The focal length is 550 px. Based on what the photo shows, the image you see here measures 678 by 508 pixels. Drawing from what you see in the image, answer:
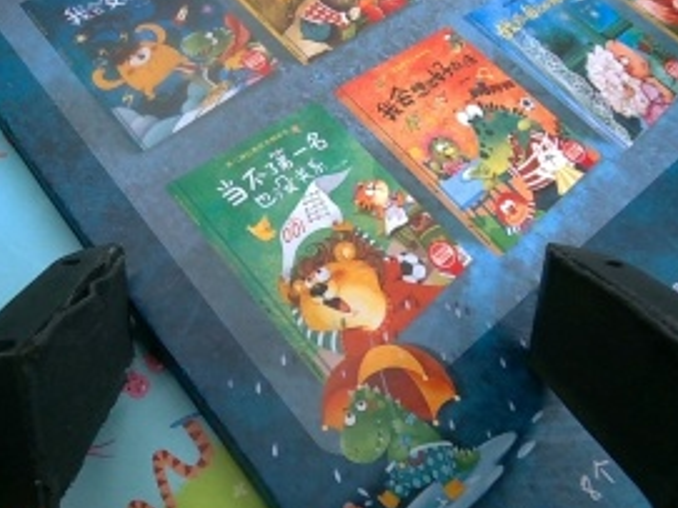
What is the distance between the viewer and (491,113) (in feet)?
0.40

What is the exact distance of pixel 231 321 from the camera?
0.09 m

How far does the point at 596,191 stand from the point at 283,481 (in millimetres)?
84

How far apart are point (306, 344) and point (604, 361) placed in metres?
0.04

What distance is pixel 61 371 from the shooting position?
0.06 m

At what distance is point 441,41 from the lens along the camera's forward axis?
13.2 cm

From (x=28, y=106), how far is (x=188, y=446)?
7.1cm

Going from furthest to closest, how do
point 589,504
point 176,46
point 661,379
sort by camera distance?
1. point 176,46
2. point 589,504
3. point 661,379

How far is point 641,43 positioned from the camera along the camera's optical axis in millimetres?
151

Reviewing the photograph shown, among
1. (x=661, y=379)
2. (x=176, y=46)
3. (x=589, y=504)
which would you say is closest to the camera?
(x=661, y=379)

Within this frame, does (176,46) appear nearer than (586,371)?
No

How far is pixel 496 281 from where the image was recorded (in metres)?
0.10

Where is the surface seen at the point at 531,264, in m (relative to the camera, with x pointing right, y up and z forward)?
(0.035, -0.002, 0.105)

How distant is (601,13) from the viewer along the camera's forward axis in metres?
0.15

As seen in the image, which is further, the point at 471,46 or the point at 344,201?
the point at 471,46

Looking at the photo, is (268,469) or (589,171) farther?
(589,171)

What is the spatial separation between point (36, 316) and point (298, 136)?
6.1 cm

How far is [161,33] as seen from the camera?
0.12 meters

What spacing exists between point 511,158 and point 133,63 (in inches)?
3.18

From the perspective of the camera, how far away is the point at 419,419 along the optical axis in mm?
89

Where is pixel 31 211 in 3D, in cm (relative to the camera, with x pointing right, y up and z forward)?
(-6.2, 0.8, 10.2)

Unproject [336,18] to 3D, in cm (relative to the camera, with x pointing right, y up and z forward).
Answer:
(-0.1, 5.6, 12.9)

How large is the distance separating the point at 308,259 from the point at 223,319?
0.73 inches
